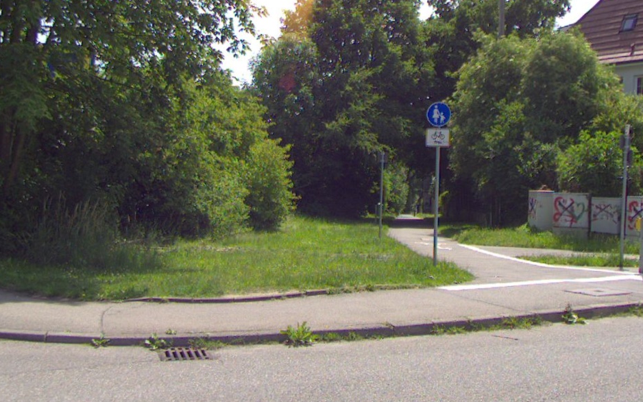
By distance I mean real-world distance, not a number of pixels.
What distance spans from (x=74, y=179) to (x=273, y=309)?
234 inches

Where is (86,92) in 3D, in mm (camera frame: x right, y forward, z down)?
(-4521, 12547, -2003)

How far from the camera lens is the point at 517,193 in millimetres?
25424

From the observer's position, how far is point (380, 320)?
7.51 m

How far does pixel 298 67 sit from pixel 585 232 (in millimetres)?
19250

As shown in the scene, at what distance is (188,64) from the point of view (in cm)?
1255

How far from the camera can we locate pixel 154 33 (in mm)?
12335

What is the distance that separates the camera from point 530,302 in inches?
351

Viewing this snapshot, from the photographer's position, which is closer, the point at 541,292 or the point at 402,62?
the point at 541,292

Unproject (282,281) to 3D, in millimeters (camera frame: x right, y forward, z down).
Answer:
(-572, 9486, 1083)

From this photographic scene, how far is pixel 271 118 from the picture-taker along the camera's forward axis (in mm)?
34909

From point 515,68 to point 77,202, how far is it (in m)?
22.2

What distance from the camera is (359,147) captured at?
37.0m

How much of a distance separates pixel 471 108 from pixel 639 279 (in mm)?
18296

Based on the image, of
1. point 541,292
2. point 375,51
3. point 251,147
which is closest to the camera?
point 541,292

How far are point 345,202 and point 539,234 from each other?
20.3m

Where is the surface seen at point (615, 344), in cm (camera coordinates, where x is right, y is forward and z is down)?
(302, 739, 142)

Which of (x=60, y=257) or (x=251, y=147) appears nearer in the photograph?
(x=60, y=257)

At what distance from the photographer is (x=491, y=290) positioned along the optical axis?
32.1ft

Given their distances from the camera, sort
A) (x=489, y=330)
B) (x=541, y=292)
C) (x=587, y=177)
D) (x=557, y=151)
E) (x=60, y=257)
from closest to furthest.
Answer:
(x=489, y=330) → (x=541, y=292) → (x=60, y=257) → (x=587, y=177) → (x=557, y=151)

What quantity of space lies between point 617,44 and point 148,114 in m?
27.9

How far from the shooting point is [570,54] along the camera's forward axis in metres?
28.9

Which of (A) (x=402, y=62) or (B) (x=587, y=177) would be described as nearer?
(B) (x=587, y=177)
